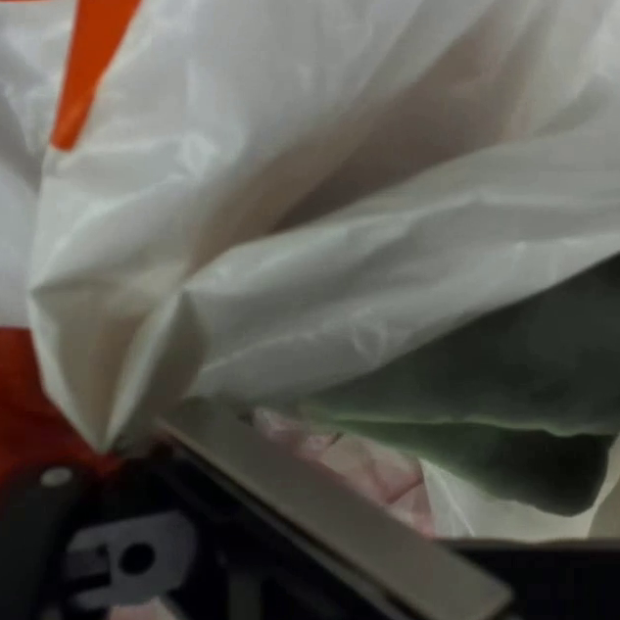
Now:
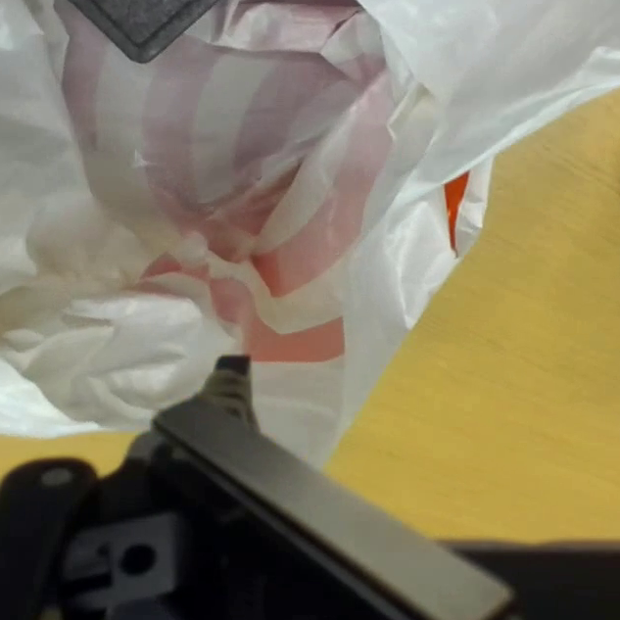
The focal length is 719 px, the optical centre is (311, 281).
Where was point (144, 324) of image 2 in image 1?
out of view
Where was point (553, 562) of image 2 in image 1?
on the gripper
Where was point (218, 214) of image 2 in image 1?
out of view
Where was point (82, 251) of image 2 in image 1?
out of view
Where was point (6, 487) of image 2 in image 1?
on the gripper
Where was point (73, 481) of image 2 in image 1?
on the gripper
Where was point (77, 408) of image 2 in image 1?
out of view
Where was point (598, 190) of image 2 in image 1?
out of view
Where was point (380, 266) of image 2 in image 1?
out of view
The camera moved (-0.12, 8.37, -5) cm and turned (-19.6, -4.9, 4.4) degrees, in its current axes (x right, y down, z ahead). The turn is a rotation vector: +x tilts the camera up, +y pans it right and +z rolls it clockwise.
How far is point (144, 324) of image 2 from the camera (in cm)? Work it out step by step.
Match in image 1: out of view, so can't triangulate
Depth by eye ~ 27.3 cm
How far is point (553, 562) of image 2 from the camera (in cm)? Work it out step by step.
Match in image 1: it moves with the camera, so can't triangulate
Depth by eye ~ 9.3 cm
